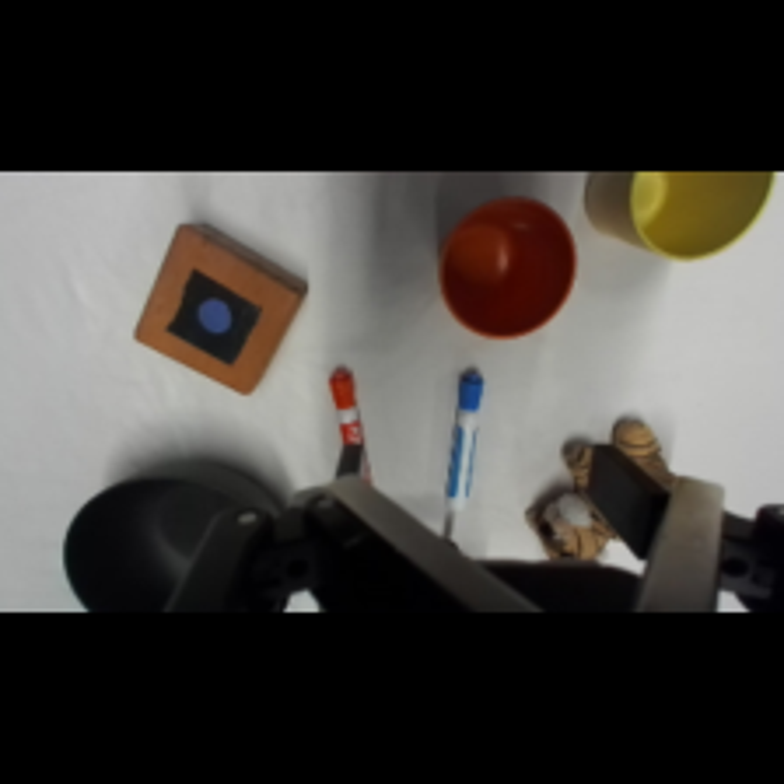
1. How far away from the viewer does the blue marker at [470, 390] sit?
Its depth is about 342 millimeters.
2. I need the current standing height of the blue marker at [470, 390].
It stands 16 millimeters high.
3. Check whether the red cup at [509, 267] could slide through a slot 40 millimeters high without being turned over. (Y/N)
N.
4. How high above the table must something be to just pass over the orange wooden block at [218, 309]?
It reaches 39 millimeters.
